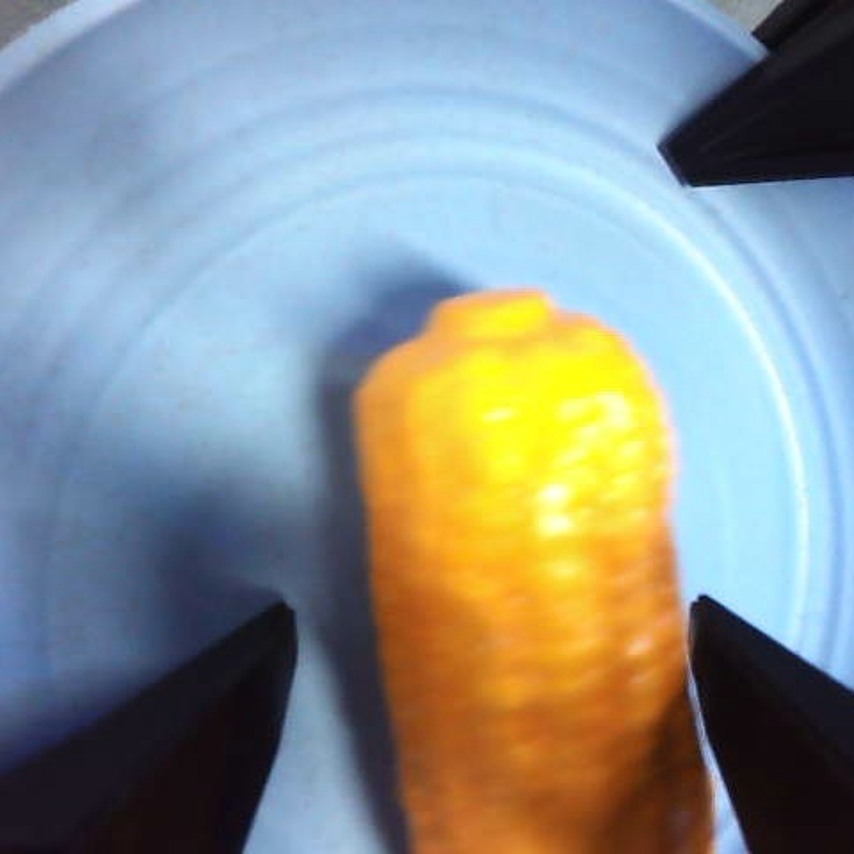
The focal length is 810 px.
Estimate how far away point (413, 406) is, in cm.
10.7
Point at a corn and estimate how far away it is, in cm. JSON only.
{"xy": [511, 427], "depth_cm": 10.4}
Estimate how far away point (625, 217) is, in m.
0.164
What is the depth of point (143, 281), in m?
0.119
